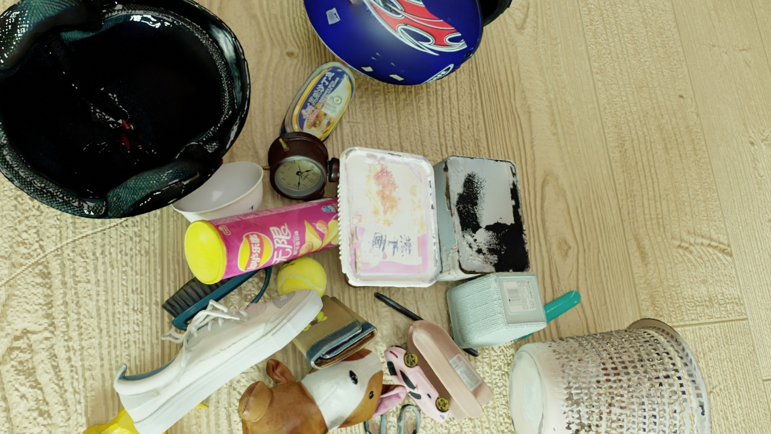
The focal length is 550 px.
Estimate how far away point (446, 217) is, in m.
0.746
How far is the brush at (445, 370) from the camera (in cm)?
75.0
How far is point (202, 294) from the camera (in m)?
0.663
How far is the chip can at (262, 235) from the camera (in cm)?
67.8
